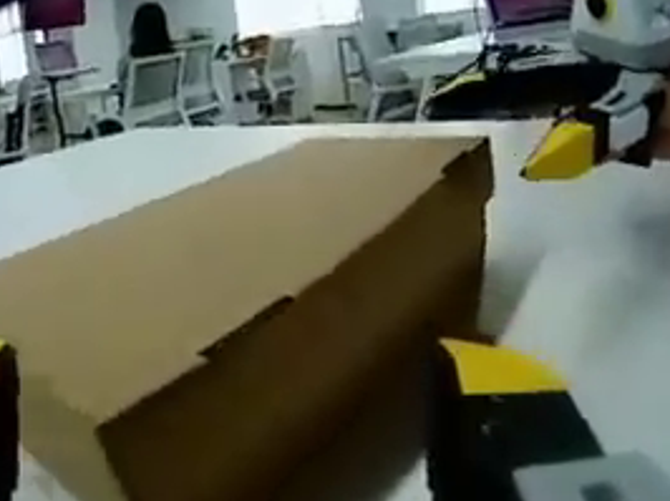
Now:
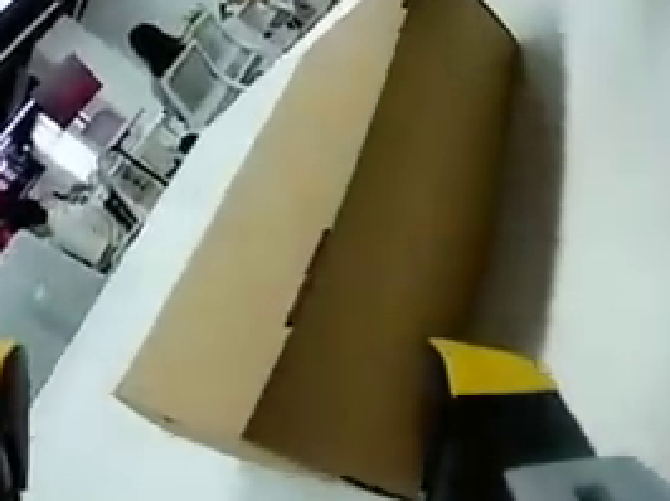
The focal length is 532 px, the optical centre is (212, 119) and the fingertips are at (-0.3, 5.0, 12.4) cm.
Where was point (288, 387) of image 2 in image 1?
[166, 411]
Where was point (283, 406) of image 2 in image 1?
[144, 426]
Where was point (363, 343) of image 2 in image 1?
[238, 420]
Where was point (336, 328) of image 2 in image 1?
[229, 389]
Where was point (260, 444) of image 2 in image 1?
[102, 445]
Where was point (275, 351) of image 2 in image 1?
[176, 370]
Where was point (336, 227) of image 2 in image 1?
[296, 301]
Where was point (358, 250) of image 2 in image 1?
[288, 335]
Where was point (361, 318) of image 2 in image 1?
[251, 395]
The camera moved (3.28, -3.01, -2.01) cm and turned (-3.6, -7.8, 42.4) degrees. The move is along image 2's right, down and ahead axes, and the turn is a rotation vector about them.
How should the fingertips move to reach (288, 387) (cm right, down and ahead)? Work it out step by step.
Same point in image 1: (166, 411)
Lens distortion: noticeable, but triangulation still works here
Corrected for the turn = (166, 411) rotated by (3.6, 7.8, -42.4) degrees = (428, 308)
Disparity in x = 428 - 288 = 140 px
Pixels from centre = 428 - 212 = 216 px
Depth = (focal length * move right - pixels from centre * move ahead) / disparity = (532 * 3.28 - 216 * (-2.01)) / 140 = (1744.96 - (-434.16)) / 140 = 2179.12 / 140 = 15.6 cm
Right of the camera ~ 2.4 cm
Down from the camera ~ 8.8 cm
Offset = (right, down, depth) - fingertips = (2.4, 8.8, 15.6) - (-0.3, 5.0, 12.4) = (2.7, 3.8, 3.2) cm
Between the fingers? no
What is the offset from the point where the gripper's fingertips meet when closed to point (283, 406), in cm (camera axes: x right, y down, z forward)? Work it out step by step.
Same point in image 1: (144, 426)
Lens distortion: noticeable, but triangulation still works here
Corrected for the turn = (144, 426) rotated by (3.6, 7.8, -42.4) degrees = (421, 332)
Disparity in x = 421 - 283 = 138 px
Pixels from centre = 421 - 212 = 209 px
Depth = (focal length * move right - pixels from centre * move ahead) / disparity = (532 * 3.28 - 209 * (-2.01)) / 138 = (1744.96 - (-420.09)) / 138 = 2165.05 / 138 = 15.7 cm
Right of the camera ~ 2.4 cm
Down from the camera ~ 9.5 cm
Offset = (right, down, depth) - fingertips = (2.4, 9.5, 15.7) - (-0.3, 5.0, 12.4) = (2.7, 4.5, 3.3) cm
Between the fingers? no
